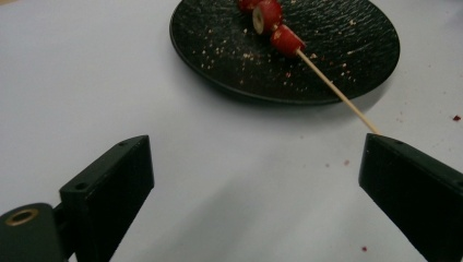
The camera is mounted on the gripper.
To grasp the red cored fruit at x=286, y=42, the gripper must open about 1.0 in.
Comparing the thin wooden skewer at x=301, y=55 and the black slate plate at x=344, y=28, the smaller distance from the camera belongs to the thin wooden skewer.
